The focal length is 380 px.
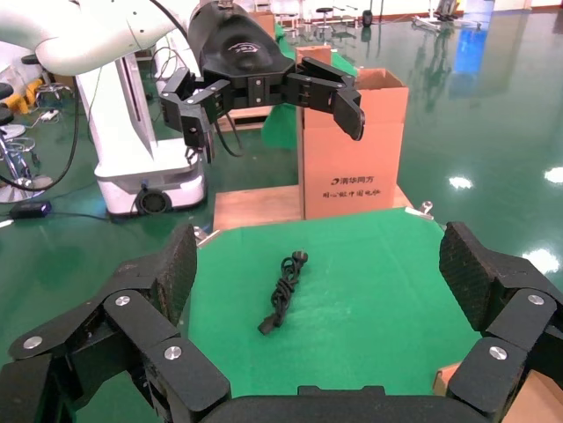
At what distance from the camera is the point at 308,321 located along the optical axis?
2.219 feet

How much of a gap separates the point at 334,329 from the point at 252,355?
0.147 metres

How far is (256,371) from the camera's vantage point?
0.596 m

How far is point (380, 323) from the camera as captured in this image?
0.666 m

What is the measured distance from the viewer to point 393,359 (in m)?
0.605

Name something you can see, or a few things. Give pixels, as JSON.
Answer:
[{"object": "knotted black power cord", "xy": [281, 291]}, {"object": "tall cardboard carton", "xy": [352, 145]}]

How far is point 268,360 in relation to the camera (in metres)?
0.611

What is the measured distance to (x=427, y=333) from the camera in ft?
2.124

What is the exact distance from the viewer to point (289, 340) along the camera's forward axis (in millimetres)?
642

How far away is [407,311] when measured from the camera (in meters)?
0.686

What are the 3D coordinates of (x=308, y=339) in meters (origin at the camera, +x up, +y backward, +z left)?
(-0.216, -0.643, -0.046)

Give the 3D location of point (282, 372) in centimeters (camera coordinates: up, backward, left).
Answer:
(-25.0, -59.4, -0.2)
